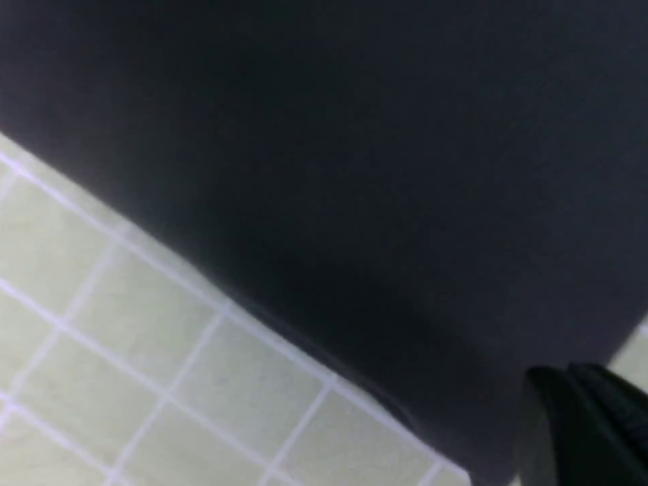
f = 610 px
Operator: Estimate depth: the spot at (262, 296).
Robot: 22.2 centimeters
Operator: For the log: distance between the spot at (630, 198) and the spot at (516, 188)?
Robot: 3.7 centimeters
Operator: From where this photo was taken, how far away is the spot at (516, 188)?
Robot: 20.7 centimeters
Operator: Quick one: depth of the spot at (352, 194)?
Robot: 21.3 centimeters
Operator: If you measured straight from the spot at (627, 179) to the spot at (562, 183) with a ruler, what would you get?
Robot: 2.1 centimeters
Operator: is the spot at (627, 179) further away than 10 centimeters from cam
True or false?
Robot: True
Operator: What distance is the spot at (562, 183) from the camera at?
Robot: 20.6 centimeters
